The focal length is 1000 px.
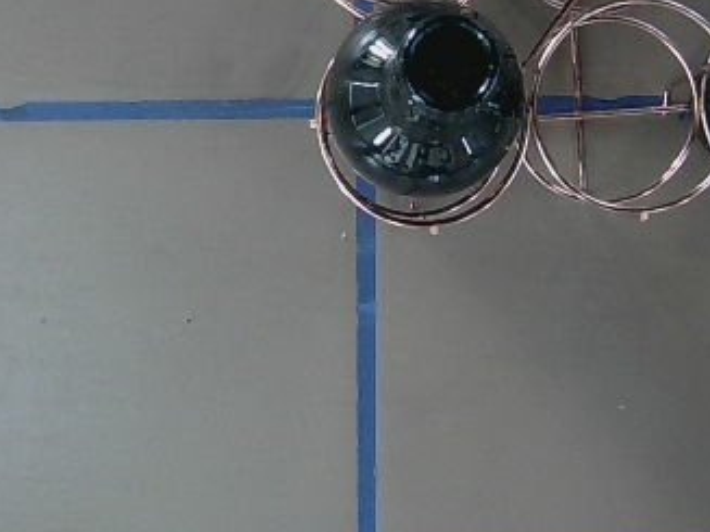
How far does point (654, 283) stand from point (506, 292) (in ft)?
0.255

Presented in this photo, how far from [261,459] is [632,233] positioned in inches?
9.02

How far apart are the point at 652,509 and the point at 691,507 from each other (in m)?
0.021

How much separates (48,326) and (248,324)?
10.4 cm

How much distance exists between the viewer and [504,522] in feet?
1.774

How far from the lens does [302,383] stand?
20.98 inches

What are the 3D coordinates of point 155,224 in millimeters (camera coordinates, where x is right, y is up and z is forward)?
(-103, 22, 523)

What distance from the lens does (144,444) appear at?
1.765 feet

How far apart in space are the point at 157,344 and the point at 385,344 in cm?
11.9

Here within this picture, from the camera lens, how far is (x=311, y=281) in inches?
20.70

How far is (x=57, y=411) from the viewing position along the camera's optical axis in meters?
0.536

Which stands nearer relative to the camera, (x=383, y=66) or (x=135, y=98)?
(x=383, y=66)

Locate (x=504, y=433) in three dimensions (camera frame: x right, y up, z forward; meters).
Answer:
(0.080, -0.089, 0.535)

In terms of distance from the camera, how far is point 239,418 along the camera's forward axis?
0.536 meters

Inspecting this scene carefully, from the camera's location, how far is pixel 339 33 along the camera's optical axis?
1.672 ft

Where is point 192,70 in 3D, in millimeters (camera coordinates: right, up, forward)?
(-83, 100, 513)

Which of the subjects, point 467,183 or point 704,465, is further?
point 704,465

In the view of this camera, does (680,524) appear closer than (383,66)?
No

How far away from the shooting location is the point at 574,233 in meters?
0.521

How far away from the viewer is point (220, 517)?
1.780ft

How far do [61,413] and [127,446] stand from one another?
0.038 metres
